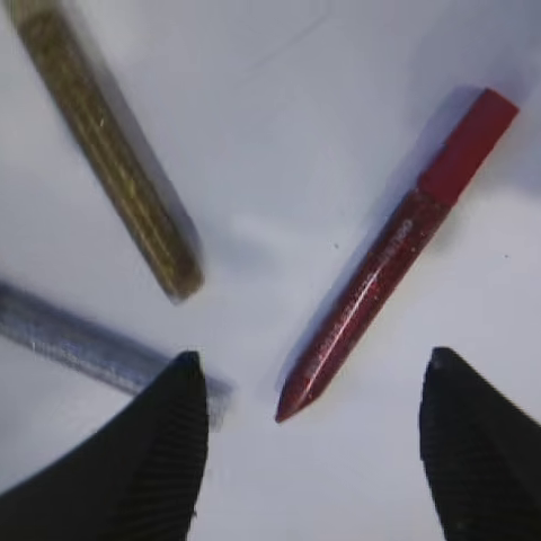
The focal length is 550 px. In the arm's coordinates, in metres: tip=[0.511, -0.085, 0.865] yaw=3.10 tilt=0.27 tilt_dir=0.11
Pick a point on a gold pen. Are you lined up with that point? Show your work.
Gold pen: pixel (46, 34)
Spot straight below the gripper: (362, 233)
Gap right in the picture ≈ -0.100 m
Gap up in the picture ≈ 0.059 m
Picture right, in the arm's axes = (cos(yaw), sin(yaw)) = (cos(3.10), sin(3.10)) = (-0.999, 0.042)
Picture up, in the arm's axes = (-sin(yaw), cos(yaw)) = (-0.042, -0.999)
Move = gap right × picture right + gap up × picture up = -0.100 × (-0.999, 0.042) + 0.059 × (-0.042, -0.999) = (0.097, -0.063) m
Goal = tip + move = (0.511, -0.085) + (0.097, -0.063) = (0.608, -0.148) m
Distance to move = √(0.097² + (-0.063)²) = 0.116 m
Lined up (within 0.02 m)? 0.116 ≥ 0.02, so no
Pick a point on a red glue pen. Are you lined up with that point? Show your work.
Red glue pen: pixel (424, 207)
Spot straight below the gripper: (362, 233)
Gap right in the picture ≈ 0.019 m
Gap up in the picture ≈ 0.015 m
Picture right, in the arm's axes = (cos(yaw), sin(yaw)) = (cos(3.10), sin(3.10)) = (-0.999, 0.042)
Picture up, in the arm's axes = (-sin(yaw), cos(yaw)) = (-0.042, -0.999)
Move = gap right × picture right + gap up × picture up = 0.019 × (-0.999, 0.042) + 0.015 × (-0.042, -0.999) = (-0.020, -0.014) m
Goal = tip + move = (0.511, -0.085) + (-0.020, -0.014) = (0.491, -0.099) m
Distance to move = √((-0.020)² + (-0.014)²) = 0.024 m
Lined up (within 0.02 m)? 0.024 ≥ 0.02, so no
